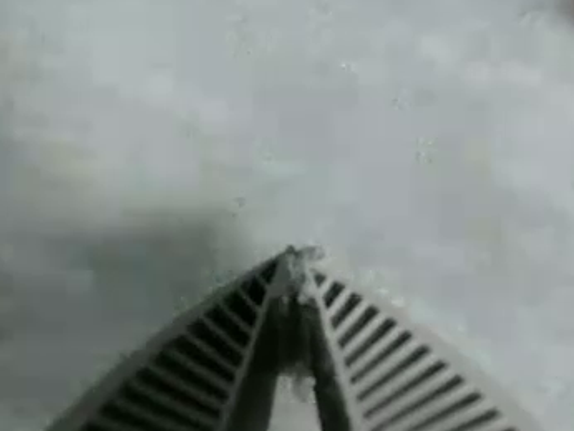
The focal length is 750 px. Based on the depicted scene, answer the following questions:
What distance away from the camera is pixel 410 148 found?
147 mm

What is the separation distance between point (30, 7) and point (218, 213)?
0.061m

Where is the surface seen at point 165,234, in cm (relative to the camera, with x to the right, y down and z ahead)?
(-2.5, 0.4, 15.4)

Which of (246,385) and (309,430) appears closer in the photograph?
(246,385)

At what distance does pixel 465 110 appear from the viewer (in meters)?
0.146

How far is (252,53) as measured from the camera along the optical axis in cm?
15.4

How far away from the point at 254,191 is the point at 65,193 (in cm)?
4.0

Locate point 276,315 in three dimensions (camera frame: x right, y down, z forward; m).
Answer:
(-0.002, 0.016, 0.121)

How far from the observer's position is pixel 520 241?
0.465 ft

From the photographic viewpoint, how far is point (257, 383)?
110 mm

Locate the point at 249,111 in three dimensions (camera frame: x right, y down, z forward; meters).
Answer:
(-0.008, -0.021, 0.153)

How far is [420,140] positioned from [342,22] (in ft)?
0.097

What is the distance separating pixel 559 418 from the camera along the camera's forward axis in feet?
0.448

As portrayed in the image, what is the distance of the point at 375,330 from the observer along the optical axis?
0.108 metres

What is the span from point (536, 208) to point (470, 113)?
2.3 cm

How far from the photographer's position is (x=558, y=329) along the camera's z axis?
0.138 meters

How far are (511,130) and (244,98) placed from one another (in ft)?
0.178

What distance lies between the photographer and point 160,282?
0.501 ft

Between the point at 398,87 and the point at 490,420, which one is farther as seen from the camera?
the point at 398,87

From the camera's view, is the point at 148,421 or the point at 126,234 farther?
the point at 126,234

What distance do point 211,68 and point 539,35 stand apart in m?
0.067
